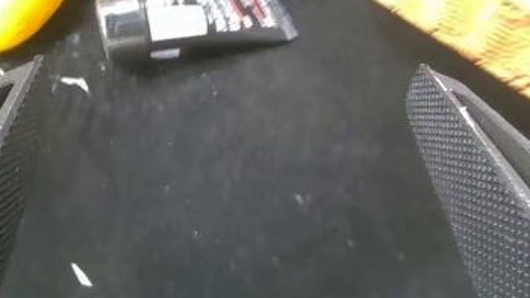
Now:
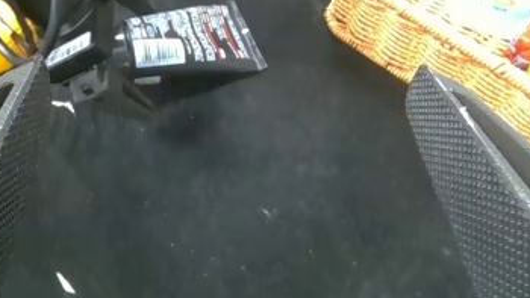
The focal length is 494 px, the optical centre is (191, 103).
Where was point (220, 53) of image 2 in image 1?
[244, 22]
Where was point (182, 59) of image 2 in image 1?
[203, 30]
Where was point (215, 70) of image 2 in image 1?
[239, 41]
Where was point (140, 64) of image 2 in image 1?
[156, 36]
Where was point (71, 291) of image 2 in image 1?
[88, 283]
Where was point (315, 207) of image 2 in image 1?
[354, 192]
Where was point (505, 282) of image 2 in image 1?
on the gripper
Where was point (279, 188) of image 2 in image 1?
[313, 171]
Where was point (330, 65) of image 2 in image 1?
[369, 32]
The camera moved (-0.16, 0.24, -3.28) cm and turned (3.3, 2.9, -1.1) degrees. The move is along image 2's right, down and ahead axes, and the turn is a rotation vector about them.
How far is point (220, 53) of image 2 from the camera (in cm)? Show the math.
Same point in image 1: (244, 22)
Lens distortion: small
With the camera's turn undone = (244, 22) rotated by (-3.3, -2.9, 1.1) degrees = (220, 52)
Parallax in y = 52 - 53 = -1 px, too small to triangulate
Estimated depth ~ 37.4 cm
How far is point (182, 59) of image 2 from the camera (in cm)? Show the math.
Same point in image 1: (203, 30)
Lens distortion: small
With the camera's turn undone = (203, 30) rotated by (-3.3, -2.9, 1.1) degrees = (179, 59)
Parallax in x = 179 - 182 = -3 px, too small to triangulate
Estimated depth ~ 36.2 cm
